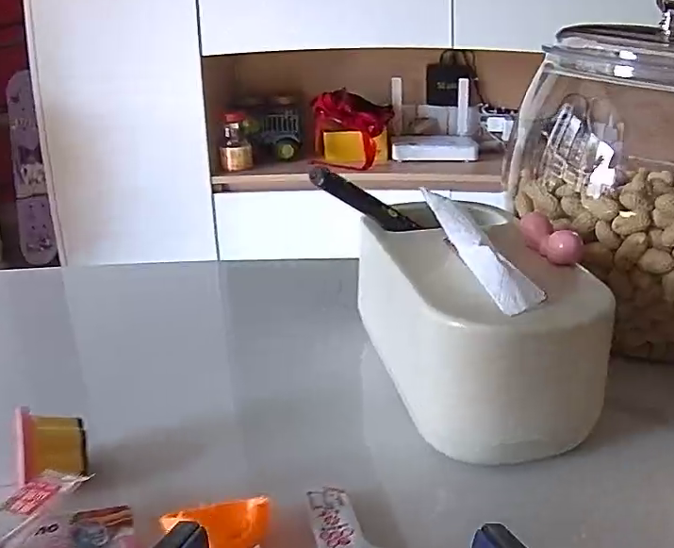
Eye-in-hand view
[request] Is the cream tissue box located at x=480, y=355 nearer than 16 cm to the camera or not? Yes or no? Don't guess: give can't see it if it isn't shown.
[reply] no
[request] Between the surface at x=248, y=475 and the white marble table located at x=188, y=338, how far is it? Answer in centimetres. Don't guess: give can't see it if it isn't shown.
[reply] 19.5
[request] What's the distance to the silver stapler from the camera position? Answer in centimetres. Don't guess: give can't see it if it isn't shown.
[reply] can't see it
[request] What is the depth value of the peanut jar? Answer in centimetres. Don't guess: give can't see it if it isn't shown.
[reply] 44.7
[request] which one is more distant the surface at x=172, y=108 or the surface at x=638, y=131
[reply] surface at x=172, y=108
[request] Work out how far the surface at x=159, y=357 is from the camera's viewpoint. Answer in centimetres.
[reply] 54.5
